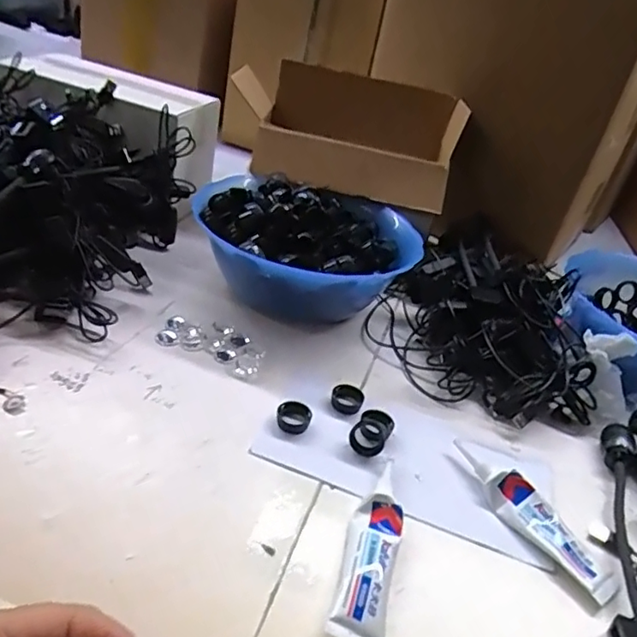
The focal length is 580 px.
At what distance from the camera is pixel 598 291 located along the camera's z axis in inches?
28.25

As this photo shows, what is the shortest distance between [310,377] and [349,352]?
0.065 meters

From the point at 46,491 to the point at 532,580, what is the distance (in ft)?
1.119

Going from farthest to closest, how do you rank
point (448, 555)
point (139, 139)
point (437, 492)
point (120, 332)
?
point (139, 139)
point (120, 332)
point (437, 492)
point (448, 555)

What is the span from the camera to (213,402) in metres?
0.482

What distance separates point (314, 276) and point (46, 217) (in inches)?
9.82

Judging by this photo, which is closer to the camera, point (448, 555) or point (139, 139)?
point (448, 555)

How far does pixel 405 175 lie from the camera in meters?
0.757

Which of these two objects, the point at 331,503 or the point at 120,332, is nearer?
the point at 331,503

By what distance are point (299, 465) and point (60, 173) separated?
374 mm

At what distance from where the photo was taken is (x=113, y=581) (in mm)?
343

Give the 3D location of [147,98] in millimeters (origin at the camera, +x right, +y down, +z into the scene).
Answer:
(-207, -267, 701)

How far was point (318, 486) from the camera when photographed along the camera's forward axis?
0.435 m

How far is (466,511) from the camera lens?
443mm

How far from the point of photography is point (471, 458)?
0.469 meters

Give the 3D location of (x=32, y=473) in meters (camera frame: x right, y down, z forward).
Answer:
(-0.197, 0.106, 0.397)

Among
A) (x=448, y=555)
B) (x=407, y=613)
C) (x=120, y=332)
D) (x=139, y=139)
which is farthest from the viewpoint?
(x=139, y=139)

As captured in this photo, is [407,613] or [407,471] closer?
[407,613]

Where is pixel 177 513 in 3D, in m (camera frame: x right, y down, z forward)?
(-0.096, 0.132, 0.392)

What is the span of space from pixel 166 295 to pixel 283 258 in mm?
146

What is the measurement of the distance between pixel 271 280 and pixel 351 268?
7.7 centimetres

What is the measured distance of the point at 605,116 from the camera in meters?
0.694

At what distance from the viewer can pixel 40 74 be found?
70.2 centimetres
